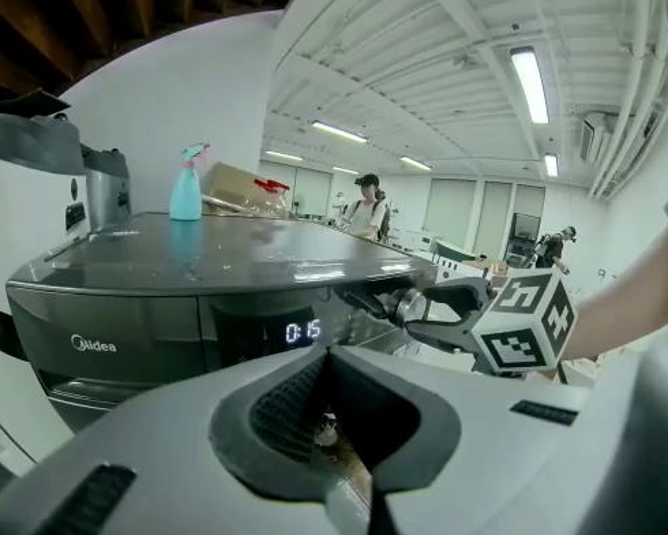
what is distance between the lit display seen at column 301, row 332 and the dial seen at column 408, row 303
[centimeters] 16.1 cm
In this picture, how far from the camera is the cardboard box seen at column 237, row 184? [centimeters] 130.9 cm
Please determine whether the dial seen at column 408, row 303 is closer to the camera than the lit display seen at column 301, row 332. no
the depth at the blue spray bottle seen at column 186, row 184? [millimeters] 413 mm
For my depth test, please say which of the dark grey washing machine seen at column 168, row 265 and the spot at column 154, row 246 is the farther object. the spot at column 154, row 246
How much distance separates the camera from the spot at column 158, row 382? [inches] 5.8 in
